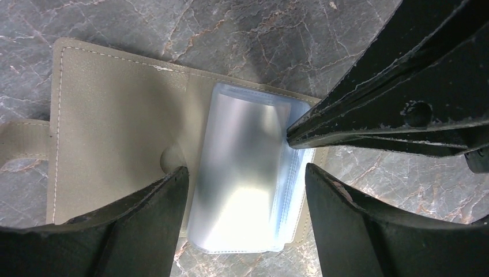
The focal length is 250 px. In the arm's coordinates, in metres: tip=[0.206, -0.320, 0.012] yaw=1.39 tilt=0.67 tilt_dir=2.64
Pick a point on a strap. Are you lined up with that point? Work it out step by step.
Strap: pixel (24, 134)
Where the gripper would land, going straight down: (245, 170)
Offset right in the picture ≈ -0.114 m
Offset up in the picture ≈ 0.027 m
Picture right, in the arm's axes = (cos(yaw), sin(yaw)) = (cos(1.39), sin(1.39)) = (0.180, 0.984)
Picture up, in the arm's axes = (-sin(yaw), cos(yaw)) = (-0.984, 0.180)
Move = offset right × picture right + offset up × picture up = -0.114 × (0.180, 0.984) + 0.027 × (-0.984, 0.180) = (-0.047, -0.107) m
Goal = tip + move = (0.206, -0.320) + (-0.047, -0.107) = (0.159, -0.427) m
Length of the move = √((-0.047)² + (-0.107)²) = 0.117 m
Lined up (within 0.02 m)? 0.117 ≥ 0.02, so no
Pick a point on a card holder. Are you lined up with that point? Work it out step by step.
Card holder: pixel (131, 99)
Where the gripper would land, going straight down: (245, 170)
Offset right in the picture ≈ -0.061 m
Offset up in the picture ≈ 0.043 m
Picture right, in the arm's axes = (cos(yaw), sin(yaw)) = (cos(1.39), sin(1.39)) = (0.180, 0.984)
Picture up, in the arm's axes = (-sin(yaw), cos(yaw)) = (-0.984, 0.180)
Move = offset right × picture right + offset up × picture up = -0.061 × (0.180, 0.984) + 0.043 × (-0.984, 0.180) = (-0.053, -0.052) m
Goal = tip + move = (0.206, -0.320) + (-0.053, -0.052) = (0.153, -0.372) m
Length of the move = √((-0.053)² + (-0.052)²) = 0.074 m
Lined up (within 0.02 m)? 0.074 ≥ 0.02, so no
